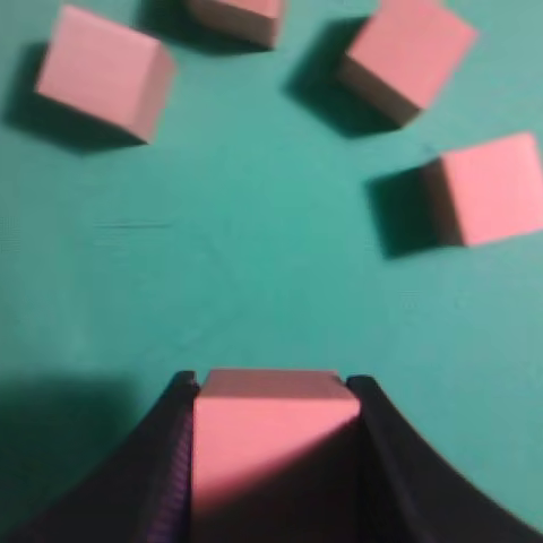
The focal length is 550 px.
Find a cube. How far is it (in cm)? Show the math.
Location: (106, 70)
Opposite edges: (49, 48), (165, 96)
Size in the image = √((165 - 49)² + (96 - 48)²) = 126 px
Physical size ≈ 4.0 cm
Depth = focal length · physical size / size in the image = 550 · 4.0 / 126 = 17.5 cm
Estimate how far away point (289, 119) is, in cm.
20.5
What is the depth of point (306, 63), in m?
0.204
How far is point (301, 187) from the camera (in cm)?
20.6
